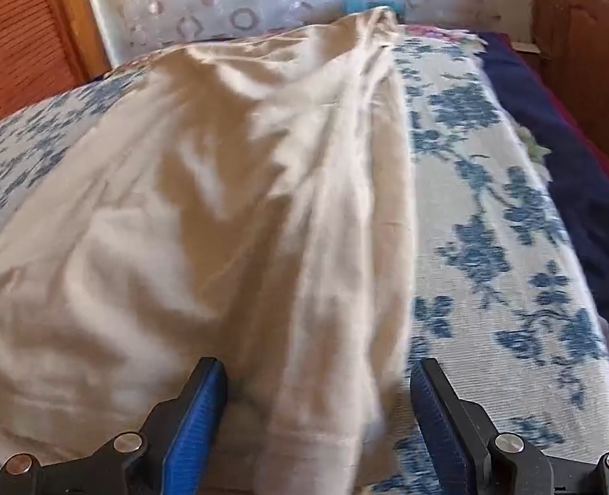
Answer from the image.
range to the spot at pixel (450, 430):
8.0cm.
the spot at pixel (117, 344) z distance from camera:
13.1cm.
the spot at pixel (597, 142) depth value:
132.6cm.
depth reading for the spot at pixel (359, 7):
175.9cm.
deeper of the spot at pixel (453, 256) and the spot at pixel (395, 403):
The spot at pixel (453, 256).
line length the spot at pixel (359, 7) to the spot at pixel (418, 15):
31.8cm.
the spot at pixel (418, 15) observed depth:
180.4cm.
